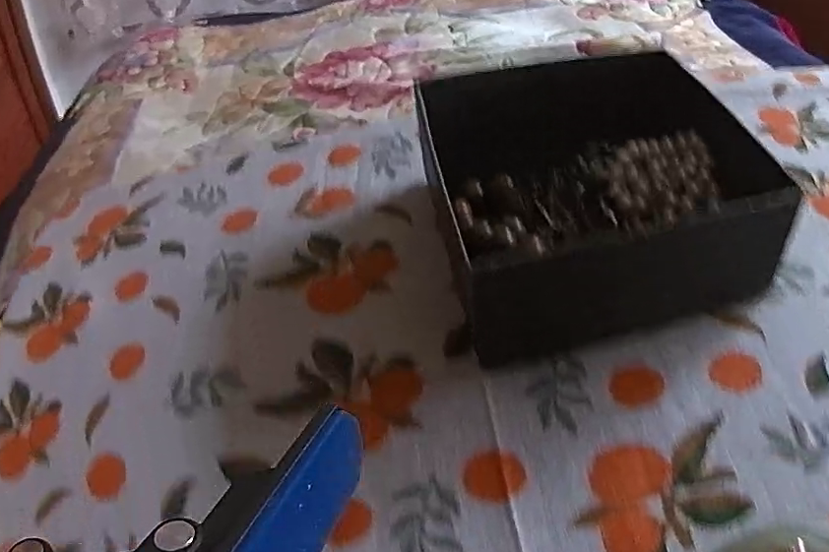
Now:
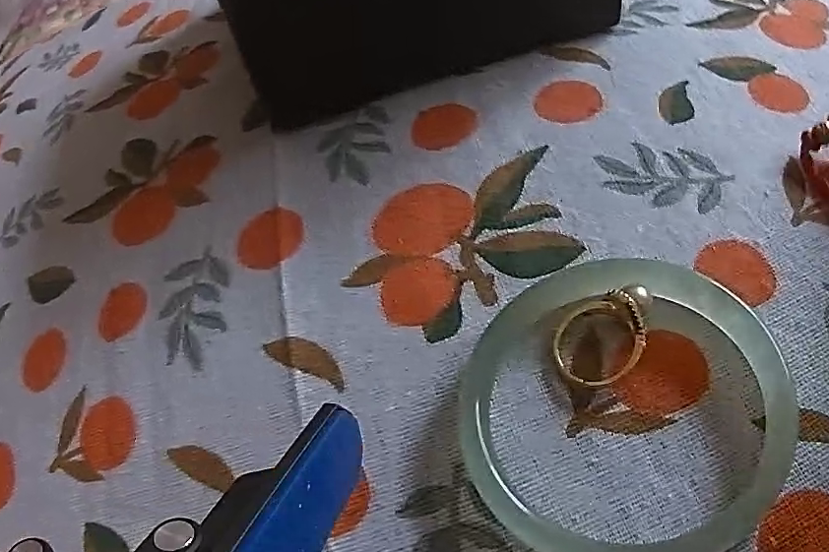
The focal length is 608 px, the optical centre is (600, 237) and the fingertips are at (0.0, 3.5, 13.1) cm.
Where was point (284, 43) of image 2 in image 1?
[513, 313]
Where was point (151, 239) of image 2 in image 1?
[366, 454]
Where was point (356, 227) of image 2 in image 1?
[573, 475]
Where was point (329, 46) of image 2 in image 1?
[549, 316]
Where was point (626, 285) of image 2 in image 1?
[789, 541]
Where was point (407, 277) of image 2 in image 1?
[621, 523]
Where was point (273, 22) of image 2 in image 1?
[501, 297]
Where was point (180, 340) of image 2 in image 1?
out of view
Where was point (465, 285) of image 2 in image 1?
[668, 532]
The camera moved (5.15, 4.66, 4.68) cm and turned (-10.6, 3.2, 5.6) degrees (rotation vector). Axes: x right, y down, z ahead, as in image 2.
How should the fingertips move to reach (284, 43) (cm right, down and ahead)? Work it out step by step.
In image 1: (513, 313)
Lens distortion: too large to triangulate
Estimated depth ≈ 15.1 cm
Right of the camera ≈ -9.1 cm
Down from the camera ≈ -5.6 cm
Offset = (right, down, depth) - fingertips = (-9.1, -5.6, 15.1) - (0.0, 3.5, 13.1) = (-9.1, -9.1, 2.0) cm
Between the fingers? no
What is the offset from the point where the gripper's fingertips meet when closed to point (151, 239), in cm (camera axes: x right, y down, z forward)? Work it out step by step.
In image 1: (366, 454)
Lens distortion: too large to triangulate
Estimated depth ≈ 14.8 cm
Right of the camera ≈ -13.7 cm
Down from the camera ≈ 0.1 cm
Offset = (right, down, depth) - fingertips = (-13.7, 0.1, 14.8) - (0.0, 3.5, 13.1) = (-13.7, -3.4, 1.7) cm
Between the fingers? no
